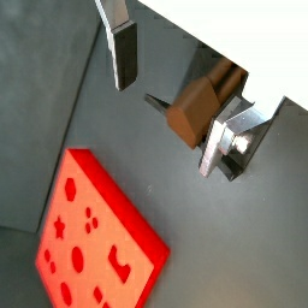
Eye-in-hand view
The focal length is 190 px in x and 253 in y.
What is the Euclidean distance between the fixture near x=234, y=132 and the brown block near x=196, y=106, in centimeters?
Approximately 8.7 cm.
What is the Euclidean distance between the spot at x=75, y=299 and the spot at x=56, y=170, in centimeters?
Approximately 22.9 cm.
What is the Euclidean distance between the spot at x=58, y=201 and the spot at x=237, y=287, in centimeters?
Approximately 32.7 cm.
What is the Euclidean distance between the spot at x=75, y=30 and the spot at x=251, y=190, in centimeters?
Approximately 36.9 cm.
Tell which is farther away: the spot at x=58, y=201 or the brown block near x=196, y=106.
The spot at x=58, y=201, it's more distant.
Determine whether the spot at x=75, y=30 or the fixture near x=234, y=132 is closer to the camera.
The fixture near x=234, y=132, by the look of it.
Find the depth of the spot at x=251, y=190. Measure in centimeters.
Roughly 23.0 cm.
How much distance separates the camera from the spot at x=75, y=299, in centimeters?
34.3 cm from the camera.
